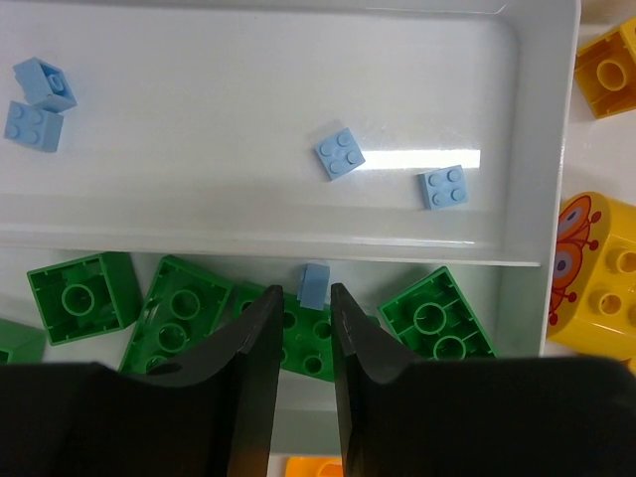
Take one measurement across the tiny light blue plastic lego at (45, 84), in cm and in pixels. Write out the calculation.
Actual size ~ 1.8 cm
Edge pixels: (25, 94), (64, 76)
Size in pixels = sqrt((64 - 25)**2 + (94 - 76)**2) = 43 px
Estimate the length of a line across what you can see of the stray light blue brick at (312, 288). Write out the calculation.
Actual size ~ 1.8 cm
Edge pixels: (309, 308), (317, 264)
Size in pixels = sqrt((317 - 309)**2 + (308 - 264)**2) = 45 px
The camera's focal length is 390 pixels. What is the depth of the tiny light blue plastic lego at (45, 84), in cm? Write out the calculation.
Depth = focal length * actual size / size in pixels = 390 * 1.8 / 43 = 16.3 cm
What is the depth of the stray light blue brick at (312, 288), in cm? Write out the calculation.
Depth = focal length * actual size / size in pixels = 390 * 1.8 / 45 = 15.6 cm
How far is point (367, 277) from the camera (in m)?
0.178
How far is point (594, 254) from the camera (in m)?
0.143
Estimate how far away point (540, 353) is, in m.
0.145
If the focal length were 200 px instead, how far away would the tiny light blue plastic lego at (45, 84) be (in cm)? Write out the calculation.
Depth = focal length * actual size / size in pixels = 200 * 1.8 / 43 = 8.4 cm
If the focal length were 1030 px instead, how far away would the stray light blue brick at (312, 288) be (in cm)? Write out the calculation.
Depth = focal length * actual size / size in pixels = 1030 * 1.8 / 45 = 41.2 cm
